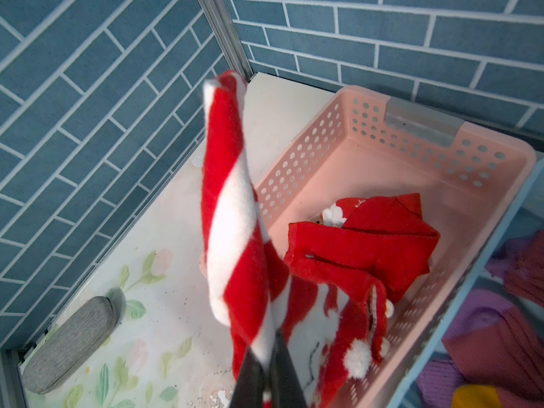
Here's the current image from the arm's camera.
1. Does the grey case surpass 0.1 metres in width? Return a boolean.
False
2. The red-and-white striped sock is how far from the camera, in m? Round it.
0.07
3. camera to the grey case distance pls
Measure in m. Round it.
0.36
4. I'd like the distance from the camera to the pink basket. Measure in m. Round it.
0.31
